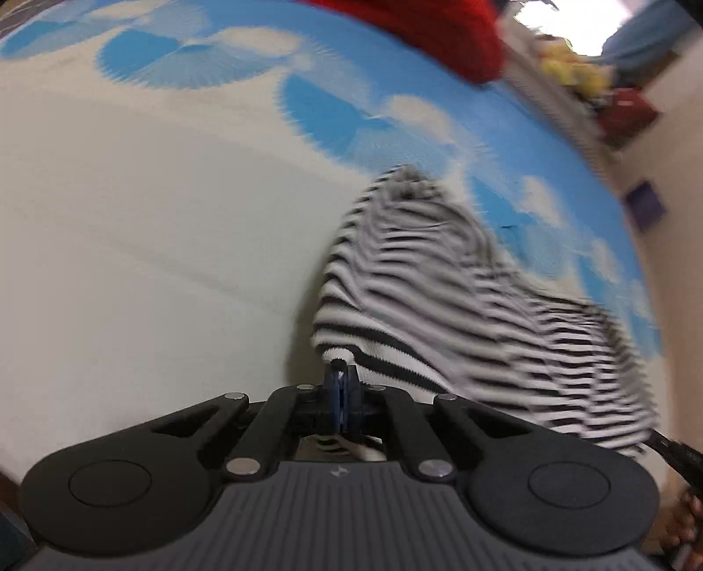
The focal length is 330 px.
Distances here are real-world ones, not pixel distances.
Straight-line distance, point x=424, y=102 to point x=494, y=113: 29.7 centimeters.
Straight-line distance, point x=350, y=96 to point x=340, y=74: 6.3 centimeters.
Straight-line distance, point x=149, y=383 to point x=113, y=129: 25.3 centimeters.
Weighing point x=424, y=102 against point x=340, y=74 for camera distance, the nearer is point x=340, y=74.
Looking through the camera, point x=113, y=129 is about 23.7 centimeters away.
